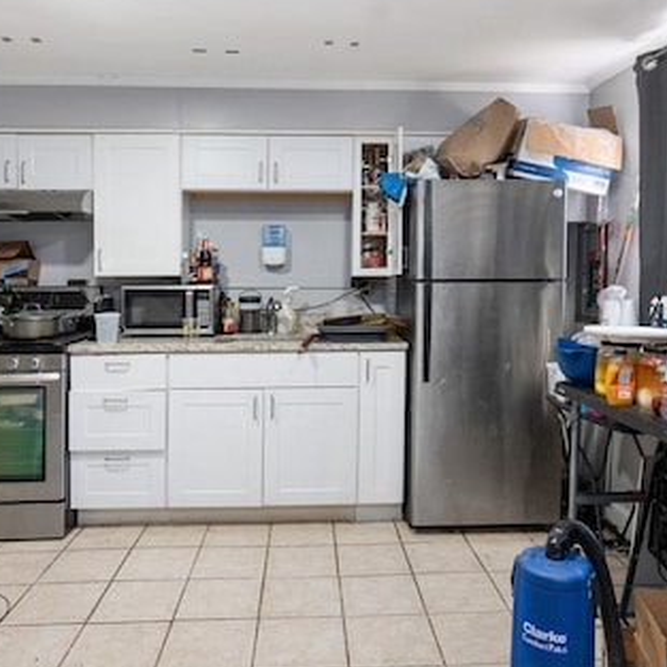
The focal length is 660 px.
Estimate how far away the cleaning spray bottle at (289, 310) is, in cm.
385.0
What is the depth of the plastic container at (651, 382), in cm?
192.0
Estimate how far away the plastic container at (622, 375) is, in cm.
198.1
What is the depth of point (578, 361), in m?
2.293
